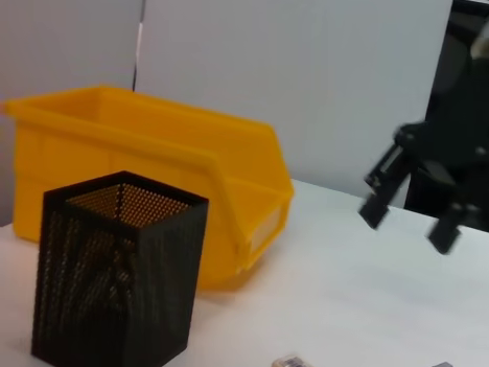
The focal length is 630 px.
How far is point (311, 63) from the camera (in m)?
0.856
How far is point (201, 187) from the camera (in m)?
0.492
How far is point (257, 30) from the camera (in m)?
0.859
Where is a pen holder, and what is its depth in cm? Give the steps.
Location: (113, 290)
Opposite edges: (36, 273), (195, 287)
Span in pixels = √((195 − 36)² + (287 − 273)²) = 160 px
Real span ≈ 9.7 cm
Distance = focal length × real span ÷ span in pixels = 630 × 9.7 ÷ 160 = 38.2 cm
